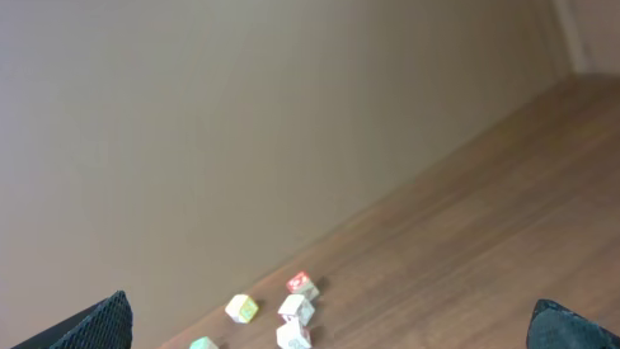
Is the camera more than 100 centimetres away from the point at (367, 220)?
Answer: nope
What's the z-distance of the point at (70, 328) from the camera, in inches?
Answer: about 3.1 inches
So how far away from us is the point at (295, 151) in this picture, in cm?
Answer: about 66.0 centimetres
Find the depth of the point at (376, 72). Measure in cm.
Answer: about 64.5 centimetres
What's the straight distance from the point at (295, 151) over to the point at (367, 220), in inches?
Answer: about 6.4 inches
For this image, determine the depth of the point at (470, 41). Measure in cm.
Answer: about 65.4 centimetres
